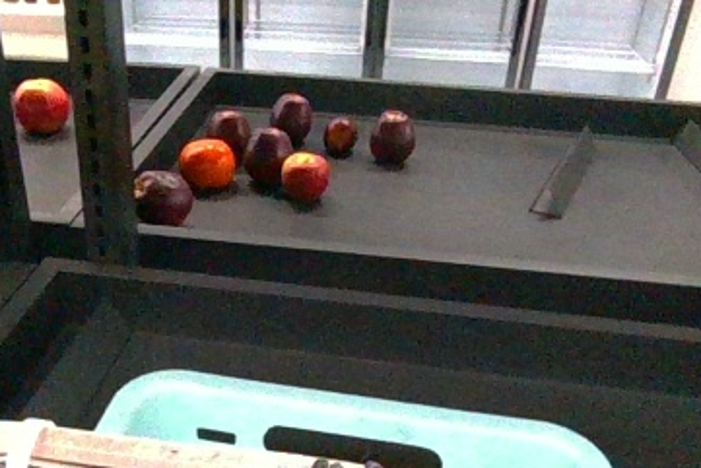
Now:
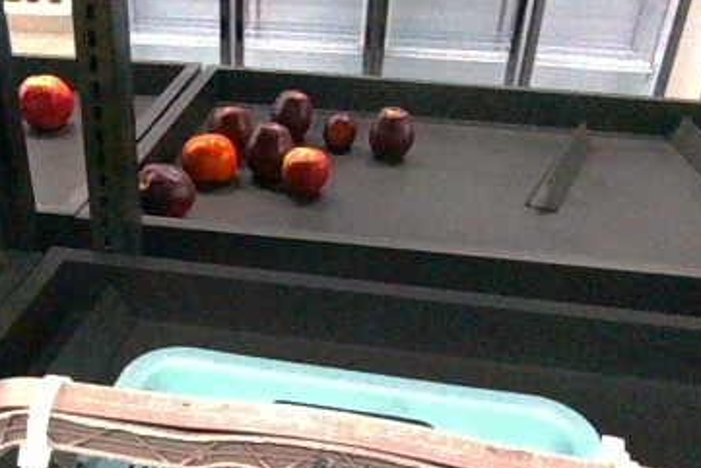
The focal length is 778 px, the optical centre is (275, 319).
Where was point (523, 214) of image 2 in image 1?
[526, 221]
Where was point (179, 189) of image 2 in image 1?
[176, 196]
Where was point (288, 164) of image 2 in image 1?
[287, 169]
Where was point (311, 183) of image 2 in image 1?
[311, 189]
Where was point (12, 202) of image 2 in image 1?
[4, 211]
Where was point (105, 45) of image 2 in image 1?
[99, 52]
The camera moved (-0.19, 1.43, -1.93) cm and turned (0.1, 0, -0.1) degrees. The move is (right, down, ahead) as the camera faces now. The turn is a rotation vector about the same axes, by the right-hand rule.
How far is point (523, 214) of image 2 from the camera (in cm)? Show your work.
Match in image 1: (526, 221)
Lens distortion: small
Corrected for the turn = (526, 221) rotated by (-0.1, 0, 0.1) degrees = (526, 223)
Disparity in y = 223 - 214 = 9 px, too small to triangulate
Depth by eye ≈ 118.9 cm
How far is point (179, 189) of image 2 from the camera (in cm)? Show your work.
Match in image 1: (176, 196)
Lens distortion: small
Corrected for the turn = (176, 196) rotated by (-0.1, 0, 0.1) degrees = (176, 197)
Disparity in y = 197 - 189 = 8 px, too small to triangulate
Depth by eye ≈ 112.1 cm
